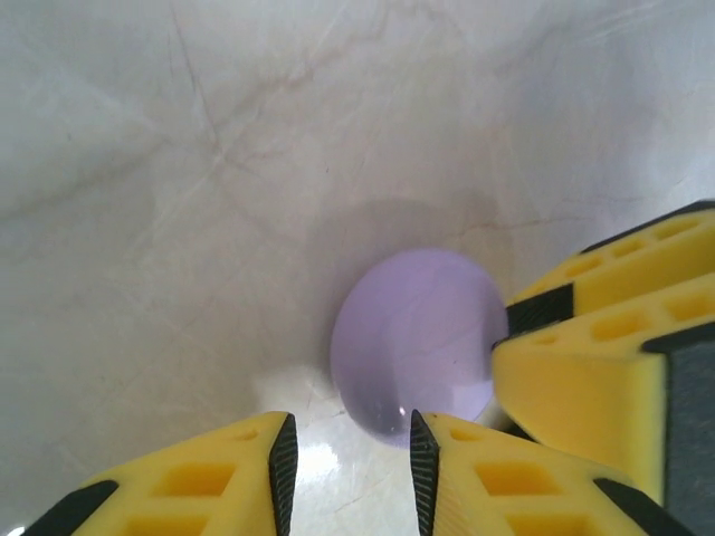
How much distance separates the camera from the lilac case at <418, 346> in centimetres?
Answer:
10.0cm
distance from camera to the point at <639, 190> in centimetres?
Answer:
17.7cm
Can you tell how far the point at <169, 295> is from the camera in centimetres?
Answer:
8.7cm
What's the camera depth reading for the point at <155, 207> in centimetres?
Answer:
8.3cm
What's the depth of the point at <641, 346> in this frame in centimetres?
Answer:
7.4cm
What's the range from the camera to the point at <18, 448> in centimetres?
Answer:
7.6cm
